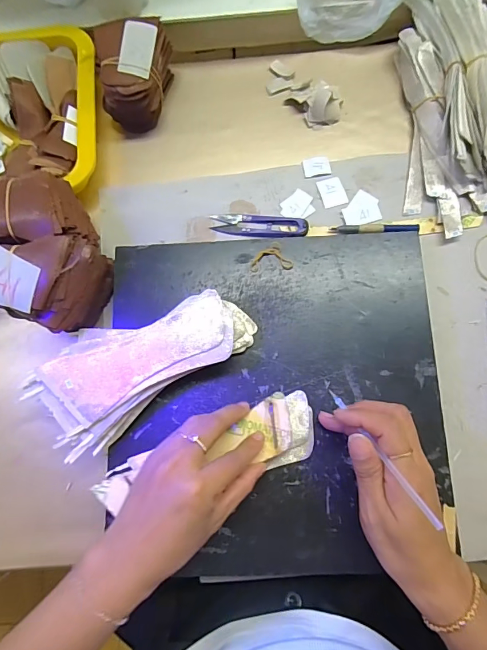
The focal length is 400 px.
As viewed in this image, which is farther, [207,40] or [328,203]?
[207,40]

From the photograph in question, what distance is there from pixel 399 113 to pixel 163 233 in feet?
0.96

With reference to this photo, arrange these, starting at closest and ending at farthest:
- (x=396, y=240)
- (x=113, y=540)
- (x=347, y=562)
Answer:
(x=113, y=540)
(x=347, y=562)
(x=396, y=240)

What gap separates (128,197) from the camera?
439 millimetres

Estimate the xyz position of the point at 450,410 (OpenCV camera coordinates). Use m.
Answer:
(0.197, 0.081, 0.379)

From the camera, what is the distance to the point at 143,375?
0.34 m

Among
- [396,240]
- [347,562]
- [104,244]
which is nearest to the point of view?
[347,562]

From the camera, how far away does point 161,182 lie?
0.44m

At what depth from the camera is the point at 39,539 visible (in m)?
0.37

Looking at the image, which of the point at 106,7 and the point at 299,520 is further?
the point at 106,7

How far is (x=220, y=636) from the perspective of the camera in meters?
0.34

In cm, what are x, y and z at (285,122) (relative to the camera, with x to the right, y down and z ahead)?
(4.7, -22.5, 44.4)

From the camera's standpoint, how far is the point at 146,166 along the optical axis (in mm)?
444

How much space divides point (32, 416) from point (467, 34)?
0.59 metres

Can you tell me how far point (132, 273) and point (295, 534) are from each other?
0.926 feet

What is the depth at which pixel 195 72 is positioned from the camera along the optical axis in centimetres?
46.3

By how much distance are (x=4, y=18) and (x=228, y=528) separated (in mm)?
611

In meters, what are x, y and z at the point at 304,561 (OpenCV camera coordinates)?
(0.052, 0.201, 0.339)

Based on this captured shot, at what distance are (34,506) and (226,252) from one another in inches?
11.93

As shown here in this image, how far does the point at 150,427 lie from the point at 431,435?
0.828 ft

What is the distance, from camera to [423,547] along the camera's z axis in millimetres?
274

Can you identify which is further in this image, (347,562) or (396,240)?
(396,240)

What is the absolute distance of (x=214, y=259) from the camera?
1.295ft
